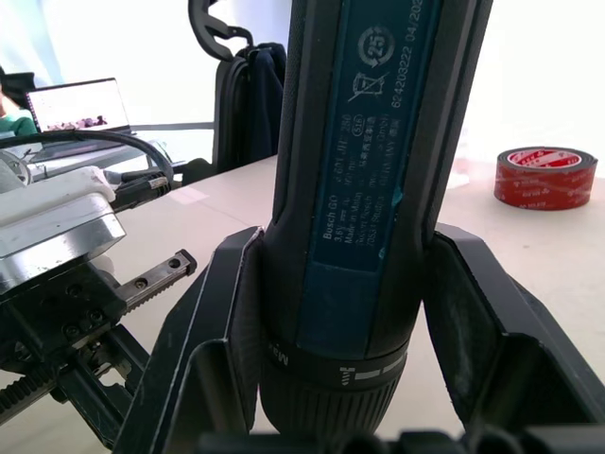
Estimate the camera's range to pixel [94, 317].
14.3 centimetres
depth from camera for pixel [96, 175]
11.2 centimetres
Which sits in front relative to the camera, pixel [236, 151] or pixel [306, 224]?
Pixel [306, 224]
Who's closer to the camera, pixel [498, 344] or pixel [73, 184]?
Pixel [498, 344]
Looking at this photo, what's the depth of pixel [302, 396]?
8.7 centimetres
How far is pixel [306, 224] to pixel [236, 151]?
82.1 centimetres
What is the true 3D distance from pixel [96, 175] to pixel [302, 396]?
8.7 centimetres
